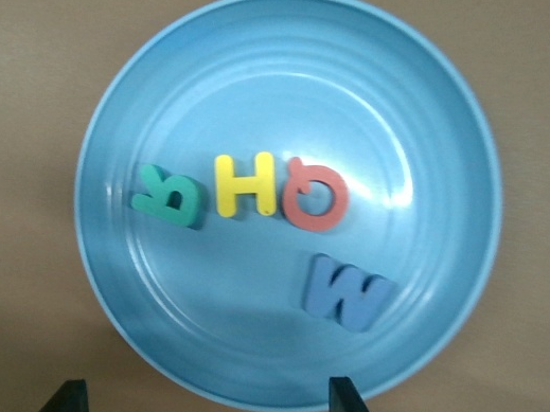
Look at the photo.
sideways offset the blue plate near 313,76 vs gripper
Reply in plain English.
Answer:
Measured left/right from the fingertips, the blue plate near 313,76 sits 1.9 in right.
Moving forward 3.5 in along where it's aimed, does the hand stay short of the blue plate near 313,76? (yes/no)
Answer:
no
